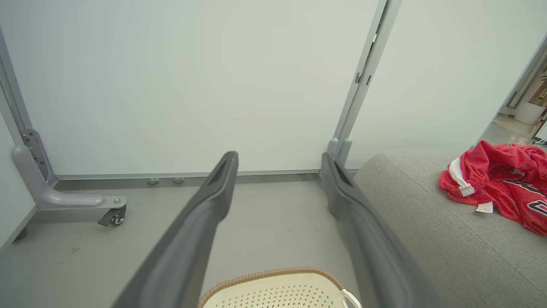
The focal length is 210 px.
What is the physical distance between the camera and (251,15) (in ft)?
1.752

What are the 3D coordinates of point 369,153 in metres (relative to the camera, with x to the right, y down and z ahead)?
(0.427, 0.024, 0.929)

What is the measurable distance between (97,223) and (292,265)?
0.562m

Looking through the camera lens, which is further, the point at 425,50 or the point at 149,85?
the point at 425,50

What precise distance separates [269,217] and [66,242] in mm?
556

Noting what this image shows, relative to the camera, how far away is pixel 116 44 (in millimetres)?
478

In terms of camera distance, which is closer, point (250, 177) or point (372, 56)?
point (372, 56)

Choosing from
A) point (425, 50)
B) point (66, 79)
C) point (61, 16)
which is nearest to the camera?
point (61, 16)

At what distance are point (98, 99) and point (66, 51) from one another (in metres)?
0.124

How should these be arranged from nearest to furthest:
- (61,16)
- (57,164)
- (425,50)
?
(61,16), (57,164), (425,50)

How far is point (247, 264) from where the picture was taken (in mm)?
559

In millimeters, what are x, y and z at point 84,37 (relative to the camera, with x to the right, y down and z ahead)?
(-432, -255, 452)

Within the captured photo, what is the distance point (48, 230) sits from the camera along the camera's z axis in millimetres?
521

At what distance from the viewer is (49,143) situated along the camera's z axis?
0.542 meters

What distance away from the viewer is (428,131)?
96.5 centimetres

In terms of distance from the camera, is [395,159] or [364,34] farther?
[364,34]

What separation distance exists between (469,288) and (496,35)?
1.013 metres

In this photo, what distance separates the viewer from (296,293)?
432 mm

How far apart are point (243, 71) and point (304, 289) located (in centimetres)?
56.5

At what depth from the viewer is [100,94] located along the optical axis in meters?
0.522

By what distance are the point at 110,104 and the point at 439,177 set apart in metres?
0.839

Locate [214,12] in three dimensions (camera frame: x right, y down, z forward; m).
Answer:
(-0.146, -0.335, 0.507)

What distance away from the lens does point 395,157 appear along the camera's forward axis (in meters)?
0.555
